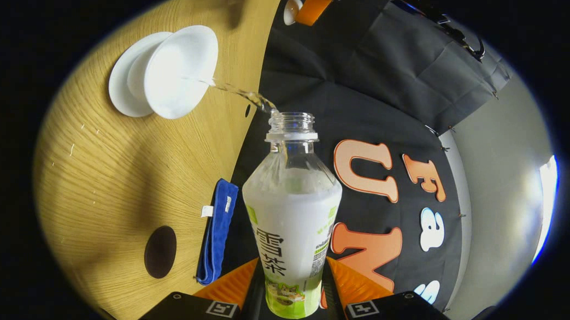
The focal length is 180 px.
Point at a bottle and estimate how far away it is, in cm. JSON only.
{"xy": [291, 190], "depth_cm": 8.1}
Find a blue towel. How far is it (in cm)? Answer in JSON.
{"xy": [225, 188], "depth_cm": 46.6}
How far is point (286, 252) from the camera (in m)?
0.091
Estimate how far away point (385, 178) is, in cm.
67.2
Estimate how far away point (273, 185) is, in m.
0.083
